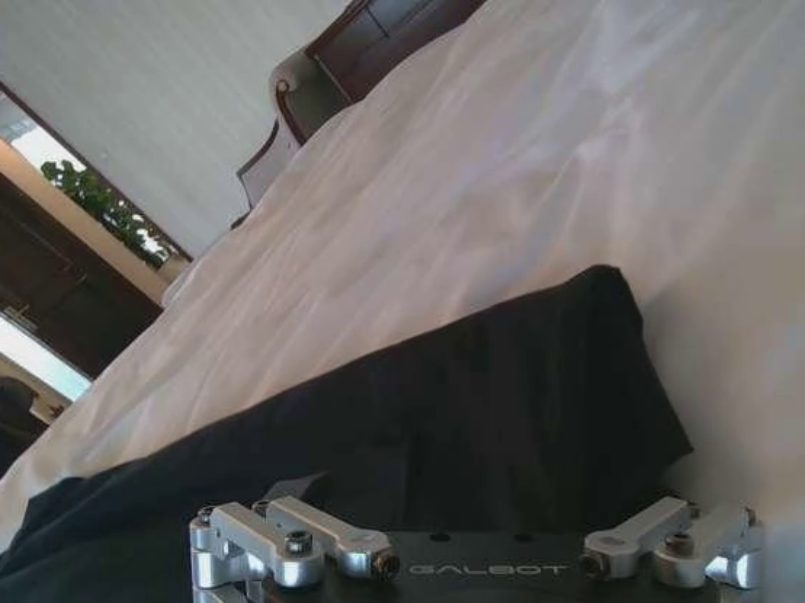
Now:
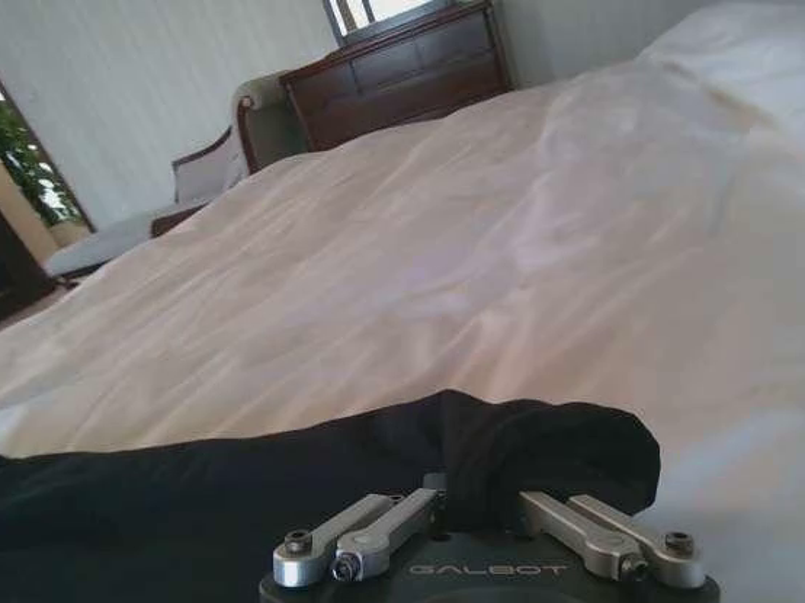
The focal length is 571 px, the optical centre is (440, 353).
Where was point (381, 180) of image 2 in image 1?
[427, 90]
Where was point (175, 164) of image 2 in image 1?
[239, 174]
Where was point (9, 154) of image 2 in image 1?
[105, 216]
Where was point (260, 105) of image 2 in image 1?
[296, 84]
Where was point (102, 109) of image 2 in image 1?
[163, 145]
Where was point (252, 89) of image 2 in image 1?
[283, 71]
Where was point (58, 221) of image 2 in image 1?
[162, 263]
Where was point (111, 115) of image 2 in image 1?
[172, 148]
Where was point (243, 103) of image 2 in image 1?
[279, 89]
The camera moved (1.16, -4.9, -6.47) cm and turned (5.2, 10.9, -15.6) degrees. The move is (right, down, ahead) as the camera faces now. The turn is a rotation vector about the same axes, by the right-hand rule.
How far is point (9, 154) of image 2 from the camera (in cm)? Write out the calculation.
Same point in image 1: (105, 216)
Lens distortion: small
Without the rotation = (105, 216) rotated by (-5.2, -10.9, 15.6) degrees = (3, 145)
Parallax in y = 145 - 154 = -9 px, too small to triangulate
Depth: about 439.7 cm
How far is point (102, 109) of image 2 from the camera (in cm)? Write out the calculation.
Same point in image 1: (163, 145)
Lens distortion: small
Without the rotation = (163, 145) rotated by (-5.2, -10.9, 15.6) degrees = (96, 97)
Parallax in y = 97 - 109 = -12 px
Pixels from centre = 97 - 353 = -256 px
Depth = (focal length * move down - pixels from centre * move ahead) / parallax = (571 * (-4.9) - (-256) * (-6.47)) / (-12) = (-2797.9 - 1656.32) / (-12) = -4454.22 / (-12) = 371.2 cm
